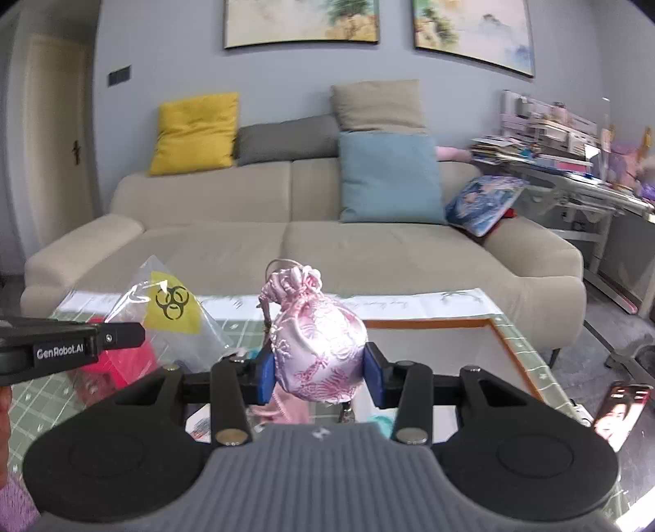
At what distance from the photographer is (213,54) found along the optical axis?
121.9 centimetres

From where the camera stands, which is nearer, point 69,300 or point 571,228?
point 69,300

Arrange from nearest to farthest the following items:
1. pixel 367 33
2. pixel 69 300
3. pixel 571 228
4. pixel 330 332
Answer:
pixel 330 332
pixel 69 300
pixel 367 33
pixel 571 228

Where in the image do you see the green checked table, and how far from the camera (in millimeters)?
(528, 348), 496 millimeters

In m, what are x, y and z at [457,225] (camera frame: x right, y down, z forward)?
(0.551, -0.206, 1.159)

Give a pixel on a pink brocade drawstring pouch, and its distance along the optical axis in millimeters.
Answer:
(317,348), 119 millimeters

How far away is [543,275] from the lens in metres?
0.805

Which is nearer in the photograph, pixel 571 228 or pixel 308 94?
pixel 308 94

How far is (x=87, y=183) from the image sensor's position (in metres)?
2.422

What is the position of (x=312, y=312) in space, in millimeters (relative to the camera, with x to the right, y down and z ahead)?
(-4, 15, 129)

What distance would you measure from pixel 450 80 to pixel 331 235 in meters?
1.139

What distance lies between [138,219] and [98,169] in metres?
0.599

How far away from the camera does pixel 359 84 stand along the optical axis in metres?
1.267

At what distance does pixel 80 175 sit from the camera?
228.7 cm

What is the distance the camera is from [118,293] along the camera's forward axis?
72.8cm

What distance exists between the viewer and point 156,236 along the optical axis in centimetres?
115.6

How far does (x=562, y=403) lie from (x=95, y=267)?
136.3 centimetres

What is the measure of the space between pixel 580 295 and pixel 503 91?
1237mm

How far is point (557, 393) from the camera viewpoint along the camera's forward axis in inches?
14.88
